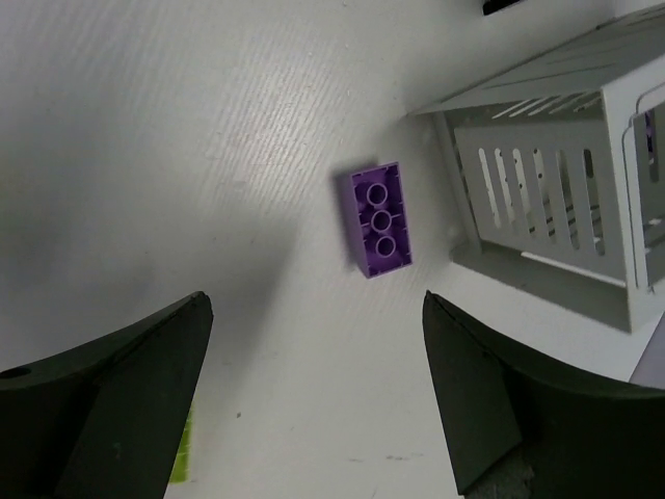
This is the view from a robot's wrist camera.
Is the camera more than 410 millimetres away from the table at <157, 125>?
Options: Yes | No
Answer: No
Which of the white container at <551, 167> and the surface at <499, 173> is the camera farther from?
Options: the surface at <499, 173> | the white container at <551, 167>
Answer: the surface at <499, 173>
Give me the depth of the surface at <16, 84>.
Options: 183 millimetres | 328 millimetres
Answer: 183 millimetres
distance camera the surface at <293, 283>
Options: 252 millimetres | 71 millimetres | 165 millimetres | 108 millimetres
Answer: 252 millimetres
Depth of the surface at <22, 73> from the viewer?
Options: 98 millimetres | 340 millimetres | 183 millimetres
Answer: 183 millimetres
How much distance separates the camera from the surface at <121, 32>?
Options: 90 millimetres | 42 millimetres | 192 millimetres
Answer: 192 millimetres
